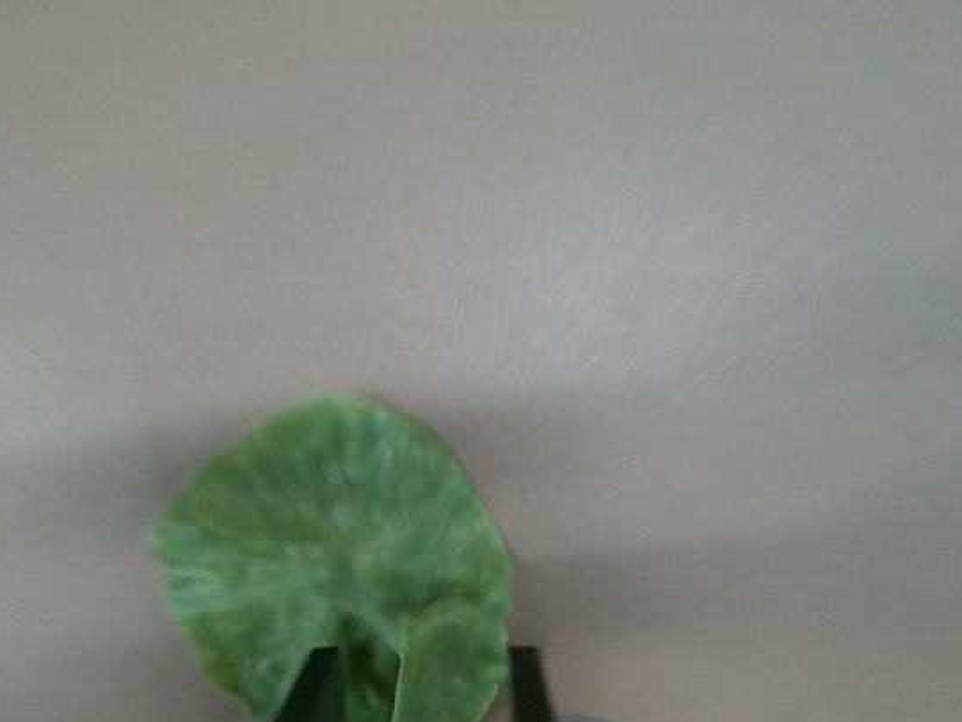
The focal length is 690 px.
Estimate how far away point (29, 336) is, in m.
0.195
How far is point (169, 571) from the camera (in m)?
0.182
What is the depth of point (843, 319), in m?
0.194
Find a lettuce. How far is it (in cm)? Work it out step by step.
Location: (336, 529)
Edges: (217, 457), (486, 710)
Size in pixels = sqrt((486 - 217)^2 + (710 - 457)^2) = 369 px
True size ≈ 9.6 cm
Distance = focal length * true size / size in pixels = 690 * 9.6 / 369 = 18.0 cm
